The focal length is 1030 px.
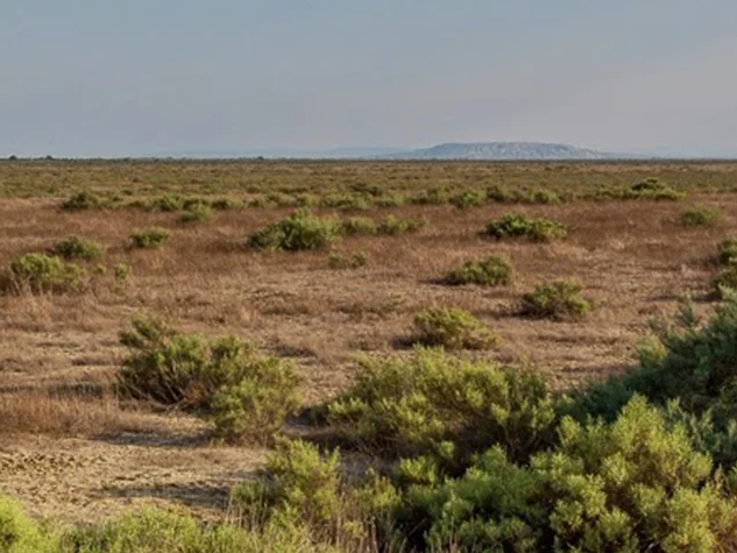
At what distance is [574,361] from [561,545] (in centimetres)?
579

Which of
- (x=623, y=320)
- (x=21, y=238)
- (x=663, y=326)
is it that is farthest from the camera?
(x=21, y=238)

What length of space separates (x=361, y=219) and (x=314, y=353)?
1589 cm

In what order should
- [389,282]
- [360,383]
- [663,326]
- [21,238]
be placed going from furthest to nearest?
[21,238] → [389,282] → [360,383] → [663,326]

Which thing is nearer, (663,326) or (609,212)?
(663,326)

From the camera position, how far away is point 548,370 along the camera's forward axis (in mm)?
9436

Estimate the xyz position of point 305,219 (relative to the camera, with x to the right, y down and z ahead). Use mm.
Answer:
(-1322, -1197, 21630)

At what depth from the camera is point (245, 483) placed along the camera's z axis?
5555 millimetres

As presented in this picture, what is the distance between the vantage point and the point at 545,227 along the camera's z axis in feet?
76.4

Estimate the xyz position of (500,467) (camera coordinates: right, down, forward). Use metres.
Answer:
(0.64, 0.93, 5.05)

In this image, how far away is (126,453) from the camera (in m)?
6.62

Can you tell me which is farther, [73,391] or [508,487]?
[73,391]

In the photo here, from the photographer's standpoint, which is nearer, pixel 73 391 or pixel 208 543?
pixel 208 543

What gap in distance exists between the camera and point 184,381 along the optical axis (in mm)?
8200

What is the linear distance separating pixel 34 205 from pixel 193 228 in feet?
44.0

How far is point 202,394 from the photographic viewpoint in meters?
8.06

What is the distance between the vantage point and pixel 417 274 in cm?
1718

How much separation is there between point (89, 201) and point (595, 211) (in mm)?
16861

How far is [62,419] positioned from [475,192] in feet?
109

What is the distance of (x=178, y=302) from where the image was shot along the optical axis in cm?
1386

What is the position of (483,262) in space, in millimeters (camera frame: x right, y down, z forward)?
(1852, -225, 16662)

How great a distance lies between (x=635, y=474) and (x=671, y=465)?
171 millimetres

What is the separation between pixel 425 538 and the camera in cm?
461
